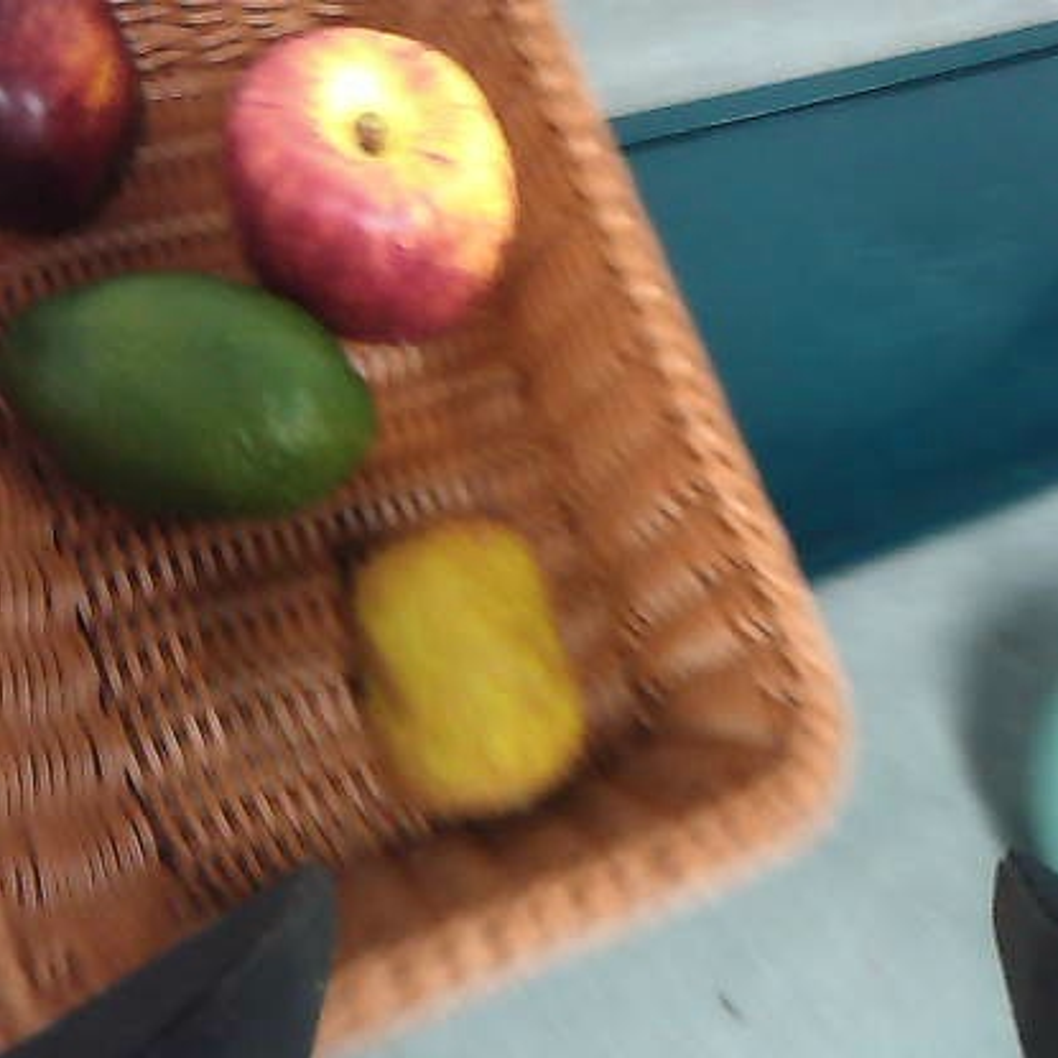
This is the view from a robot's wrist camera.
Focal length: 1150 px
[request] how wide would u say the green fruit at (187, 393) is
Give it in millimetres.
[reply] 58 millimetres
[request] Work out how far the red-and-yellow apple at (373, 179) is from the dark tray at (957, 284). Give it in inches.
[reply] 8.2 inches
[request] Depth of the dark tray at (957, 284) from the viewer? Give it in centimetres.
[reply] 39.4 centimetres
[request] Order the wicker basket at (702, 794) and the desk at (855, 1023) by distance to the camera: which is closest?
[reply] the wicker basket
